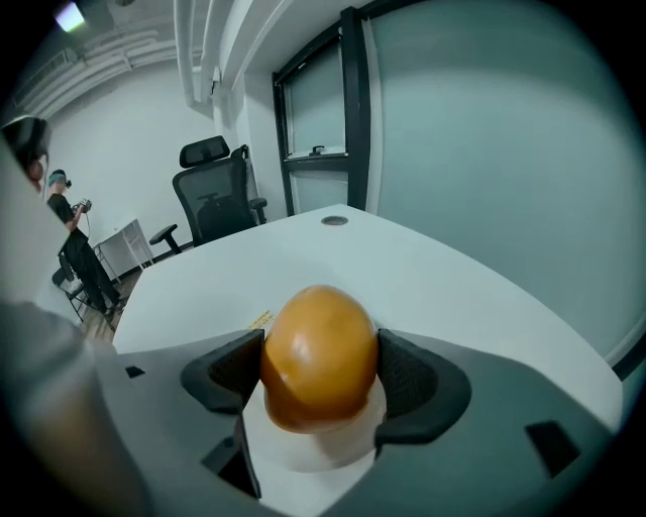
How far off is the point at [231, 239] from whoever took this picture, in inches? 13.6
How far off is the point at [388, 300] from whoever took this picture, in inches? 7.4
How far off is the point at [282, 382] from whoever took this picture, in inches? 2.4
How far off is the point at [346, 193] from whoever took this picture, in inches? 38.2
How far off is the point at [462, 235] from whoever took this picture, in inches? 20.5
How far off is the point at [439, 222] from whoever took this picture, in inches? 23.3
